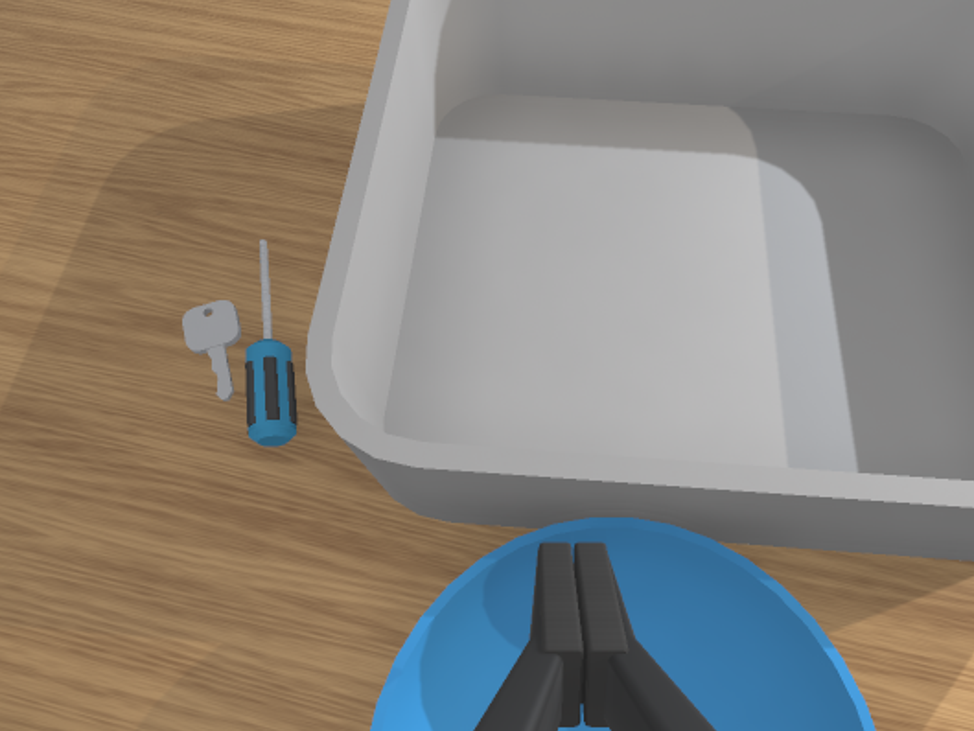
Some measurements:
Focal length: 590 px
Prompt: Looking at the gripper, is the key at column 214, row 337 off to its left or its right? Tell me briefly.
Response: From what I can see, left.

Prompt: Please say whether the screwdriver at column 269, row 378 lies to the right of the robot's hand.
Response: no

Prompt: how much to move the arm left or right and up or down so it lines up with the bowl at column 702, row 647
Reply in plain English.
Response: 46 millimeters to the right and 52 millimeters down to line up with the bowl at column 702, row 647.

